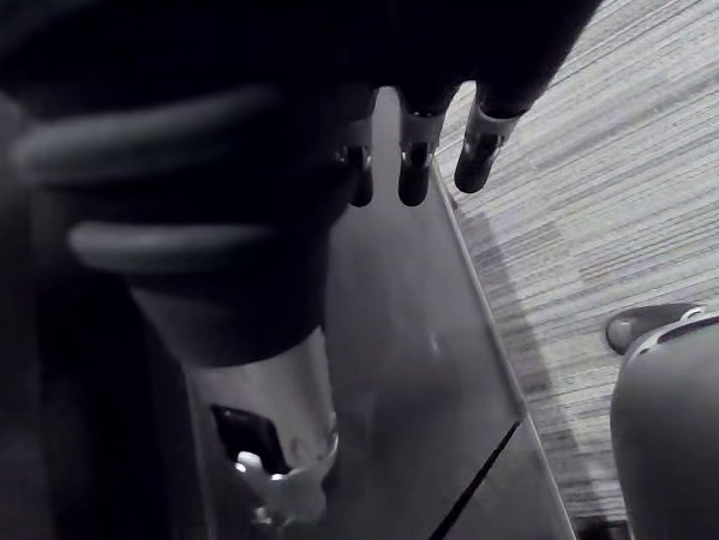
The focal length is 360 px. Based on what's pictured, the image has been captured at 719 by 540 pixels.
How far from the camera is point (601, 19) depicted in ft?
2.067

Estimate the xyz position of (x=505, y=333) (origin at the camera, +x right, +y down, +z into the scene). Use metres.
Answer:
(0.259, 0.111, 0.643)

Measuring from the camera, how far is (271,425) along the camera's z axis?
61mm

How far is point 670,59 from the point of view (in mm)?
573

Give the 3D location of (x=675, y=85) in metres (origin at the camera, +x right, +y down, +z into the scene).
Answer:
(0.477, -0.278, 0.565)

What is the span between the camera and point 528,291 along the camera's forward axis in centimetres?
63.4

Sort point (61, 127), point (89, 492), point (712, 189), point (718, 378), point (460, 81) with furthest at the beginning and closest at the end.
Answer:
1. point (712, 189)
2. point (718, 378)
3. point (89, 492)
4. point (460, 81)
5. point (61, 127)

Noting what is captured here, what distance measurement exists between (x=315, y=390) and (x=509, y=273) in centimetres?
65.2

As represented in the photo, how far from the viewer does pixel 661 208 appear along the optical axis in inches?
21.82

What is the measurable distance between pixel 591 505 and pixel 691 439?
56.7 cm

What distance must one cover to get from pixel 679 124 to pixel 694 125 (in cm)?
1.8

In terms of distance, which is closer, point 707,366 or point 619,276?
point 707,366

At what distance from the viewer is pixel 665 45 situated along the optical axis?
57.8 cm

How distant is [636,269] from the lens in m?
0.560

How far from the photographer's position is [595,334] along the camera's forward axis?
1.889 feet

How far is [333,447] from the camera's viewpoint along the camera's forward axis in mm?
73

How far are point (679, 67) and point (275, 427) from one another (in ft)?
2.573

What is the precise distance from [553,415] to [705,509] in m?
0.541

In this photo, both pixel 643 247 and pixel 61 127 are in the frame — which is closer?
pixel 61 127

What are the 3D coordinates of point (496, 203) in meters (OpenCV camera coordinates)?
(0.251, -0.123, 0.682)

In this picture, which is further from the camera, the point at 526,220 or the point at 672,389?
the point at 526,220

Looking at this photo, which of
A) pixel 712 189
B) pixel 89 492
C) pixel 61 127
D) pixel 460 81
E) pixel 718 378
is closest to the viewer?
pixel 61 127

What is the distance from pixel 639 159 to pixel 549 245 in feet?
0.581
